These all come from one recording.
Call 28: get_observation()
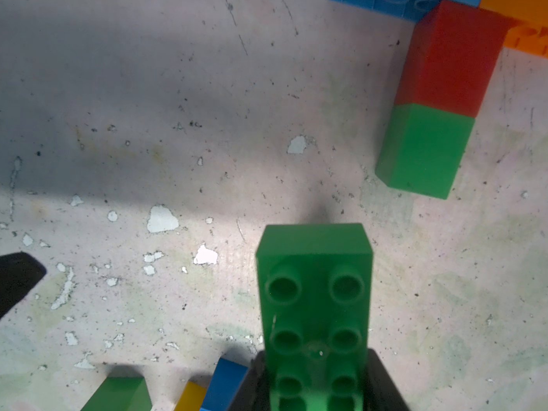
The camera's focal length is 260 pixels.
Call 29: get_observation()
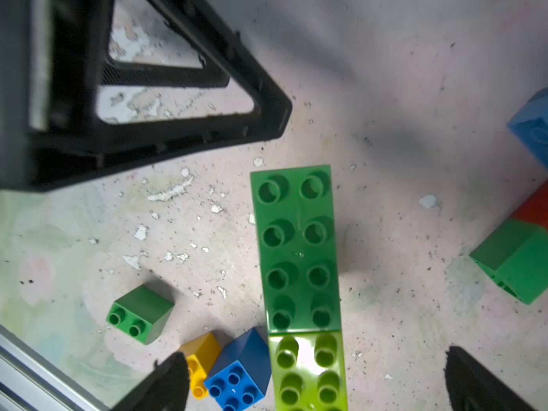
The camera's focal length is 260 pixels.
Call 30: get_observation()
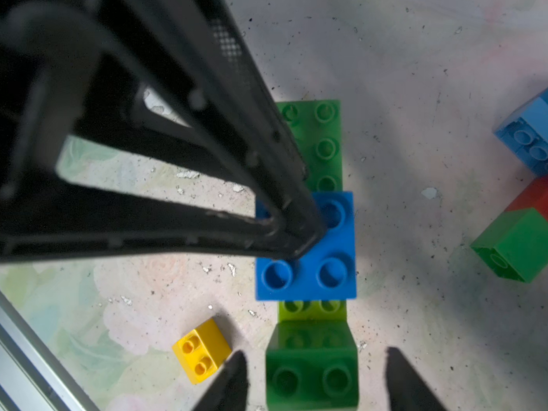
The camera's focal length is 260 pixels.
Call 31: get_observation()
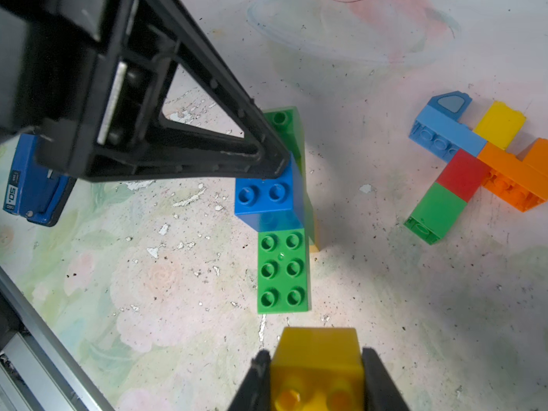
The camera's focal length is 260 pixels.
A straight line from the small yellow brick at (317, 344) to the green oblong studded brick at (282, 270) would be 6.6cm long.
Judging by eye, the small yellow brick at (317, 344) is 9.2cm from the camera.
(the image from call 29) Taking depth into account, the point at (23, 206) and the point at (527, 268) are 37.5cm apart.
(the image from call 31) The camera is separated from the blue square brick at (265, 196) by 14.1cm.
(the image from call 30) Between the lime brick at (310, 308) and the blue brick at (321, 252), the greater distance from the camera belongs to the lime brick.
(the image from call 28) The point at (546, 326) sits 16.8cm from the camera.
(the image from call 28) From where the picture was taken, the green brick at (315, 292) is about 7.2cm away.
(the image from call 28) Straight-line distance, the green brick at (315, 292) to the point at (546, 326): 22.3cm.
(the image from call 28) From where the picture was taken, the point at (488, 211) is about 15.3cm away.
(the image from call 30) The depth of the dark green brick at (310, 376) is 7.9cm.
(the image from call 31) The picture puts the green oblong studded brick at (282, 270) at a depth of 15.7cm.
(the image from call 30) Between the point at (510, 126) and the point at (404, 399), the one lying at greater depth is the point at (510, 126).
